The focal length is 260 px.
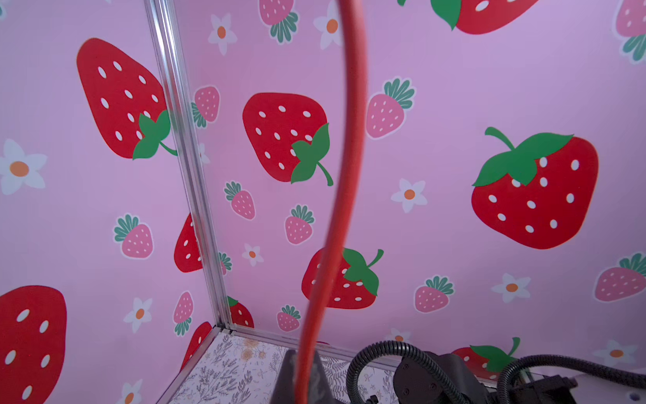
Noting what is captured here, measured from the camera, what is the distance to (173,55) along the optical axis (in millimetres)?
503

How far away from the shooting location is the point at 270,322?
2.322 ft

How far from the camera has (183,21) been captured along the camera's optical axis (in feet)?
1.61

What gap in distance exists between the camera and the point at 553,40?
15.19 inches

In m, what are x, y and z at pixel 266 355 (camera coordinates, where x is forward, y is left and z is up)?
(0.607, 0.139, -0.348)

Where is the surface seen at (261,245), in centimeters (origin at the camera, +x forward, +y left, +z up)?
(62.5, 15.3, -10.2)

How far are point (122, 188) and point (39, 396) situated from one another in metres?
0.30

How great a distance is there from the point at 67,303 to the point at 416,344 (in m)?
0.68

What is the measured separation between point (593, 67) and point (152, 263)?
777mm

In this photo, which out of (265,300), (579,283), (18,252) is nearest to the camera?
(18,252)

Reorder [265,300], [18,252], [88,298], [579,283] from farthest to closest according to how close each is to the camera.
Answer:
1. [265,300]
2. [579,283]
3. [88,298]
4. [18,252]

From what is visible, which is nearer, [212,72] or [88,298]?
[88,298]

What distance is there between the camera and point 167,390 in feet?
1.75

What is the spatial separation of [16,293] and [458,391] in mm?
525

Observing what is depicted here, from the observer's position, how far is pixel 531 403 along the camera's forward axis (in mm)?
253

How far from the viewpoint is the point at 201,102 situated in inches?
21.11

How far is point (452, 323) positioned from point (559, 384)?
342 millimetres

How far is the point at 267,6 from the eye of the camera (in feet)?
1.47

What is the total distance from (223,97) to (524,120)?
52.3 cm

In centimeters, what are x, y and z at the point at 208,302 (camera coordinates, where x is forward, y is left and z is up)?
(68.7, 31.8, -25.9)

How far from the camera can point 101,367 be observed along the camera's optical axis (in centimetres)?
41.0

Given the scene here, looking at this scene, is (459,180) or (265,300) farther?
(265,300)

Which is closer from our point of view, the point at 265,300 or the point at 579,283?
the point at 579,283
